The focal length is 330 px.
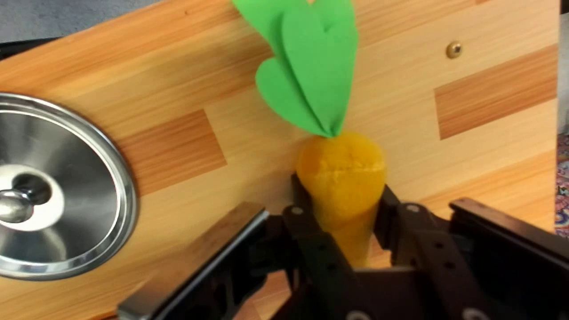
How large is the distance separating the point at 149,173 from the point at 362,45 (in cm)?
12.1

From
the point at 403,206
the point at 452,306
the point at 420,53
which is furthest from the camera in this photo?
the point at 420,53

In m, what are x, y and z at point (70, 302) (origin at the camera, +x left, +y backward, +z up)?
(0.123, -0.187, -0.081)

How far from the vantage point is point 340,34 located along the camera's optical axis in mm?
139

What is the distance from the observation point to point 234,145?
16.3cm

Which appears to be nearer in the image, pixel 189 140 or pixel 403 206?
pixel 403 206

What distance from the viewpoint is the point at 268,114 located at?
15.9 cm

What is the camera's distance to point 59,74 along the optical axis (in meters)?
0.141

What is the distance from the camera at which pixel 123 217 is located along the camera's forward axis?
0.544ft

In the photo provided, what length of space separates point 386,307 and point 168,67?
0.127 meters

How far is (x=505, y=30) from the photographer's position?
158 mm

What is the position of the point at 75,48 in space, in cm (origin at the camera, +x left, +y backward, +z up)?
(8.8, -13.7, 4.7)

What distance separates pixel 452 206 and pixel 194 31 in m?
0.129

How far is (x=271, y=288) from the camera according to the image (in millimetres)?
201

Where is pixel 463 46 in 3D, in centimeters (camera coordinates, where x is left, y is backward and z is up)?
(-8.6, -15.9, 5.6)

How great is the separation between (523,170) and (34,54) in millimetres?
255

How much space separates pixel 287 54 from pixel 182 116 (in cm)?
5.8

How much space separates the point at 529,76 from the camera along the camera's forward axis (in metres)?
0.169

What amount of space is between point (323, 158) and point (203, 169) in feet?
0.206

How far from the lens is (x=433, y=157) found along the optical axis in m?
0.181

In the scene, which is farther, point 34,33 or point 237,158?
point 34,33

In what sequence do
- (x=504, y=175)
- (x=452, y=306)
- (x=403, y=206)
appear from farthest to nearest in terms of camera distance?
(x=504, y=175) > (x=403, y=206) > (x=452, y=306)

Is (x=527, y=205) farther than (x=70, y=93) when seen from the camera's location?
Yes
